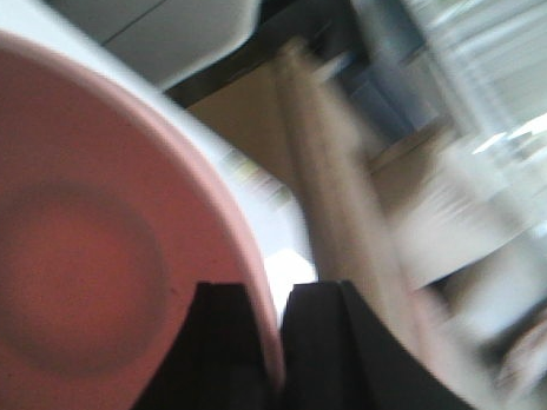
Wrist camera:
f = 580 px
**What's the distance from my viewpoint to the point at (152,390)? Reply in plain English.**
The point at (152,390) lies at roughly 8.7 centimetres from the camera.

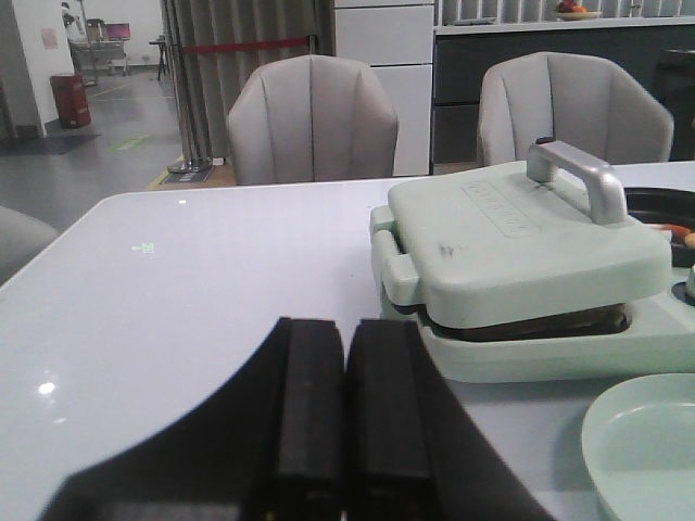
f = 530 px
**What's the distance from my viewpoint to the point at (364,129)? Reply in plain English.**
The point at (364,129) lies at roughly 156.8 centimetres from the camera.

